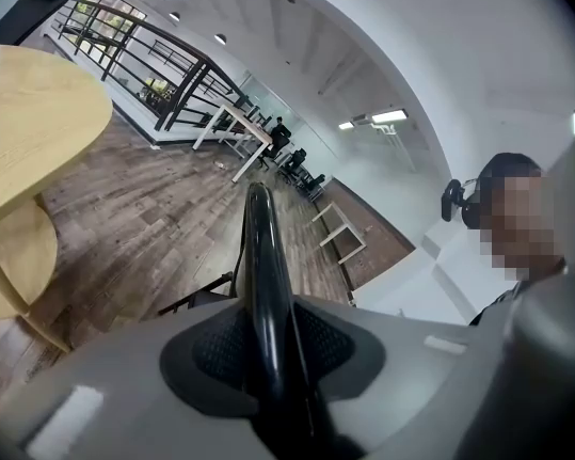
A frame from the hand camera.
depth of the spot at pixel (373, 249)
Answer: ~3.116 m.
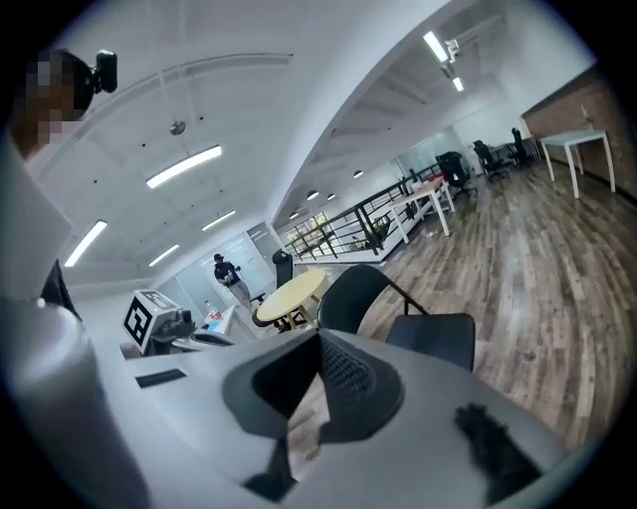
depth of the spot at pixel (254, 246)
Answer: ~5.519 m.
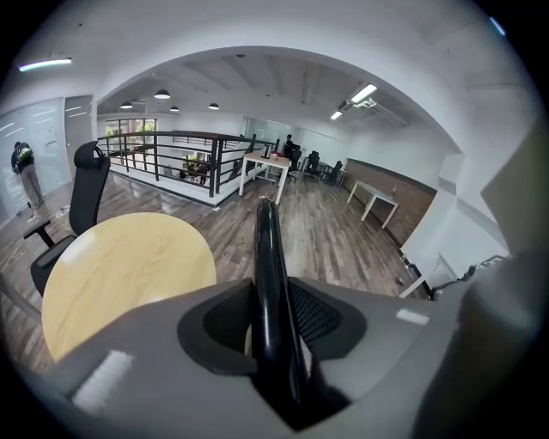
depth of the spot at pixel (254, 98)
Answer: ~4.081 m.
